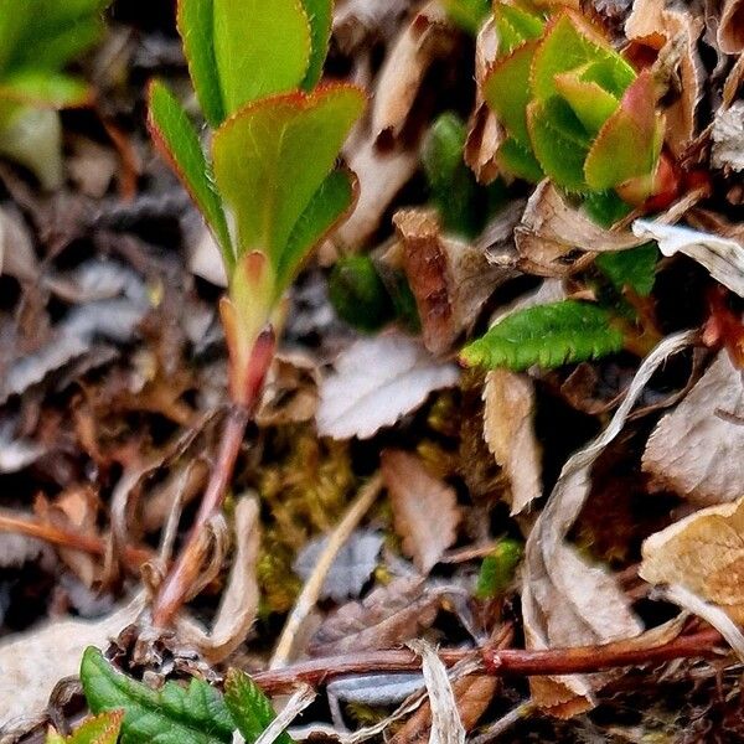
- Q: distance between the small green leaflet at pixel <187, 160> and the dried brown leaf at pixel <702, 439> in millimeters?
= 52
- Q: distance between the decaying leaf fragment at pixel <571, 578> and the reddish branch at pixel <495, 662> in millimeters?
= 10
- Q: distance between pixel <258, 48> and pixel <319, 535> in millimeters?
= 47
- Q: distance between pixel <583, 118> and pixel <262, 213> in millimeters?
= 31
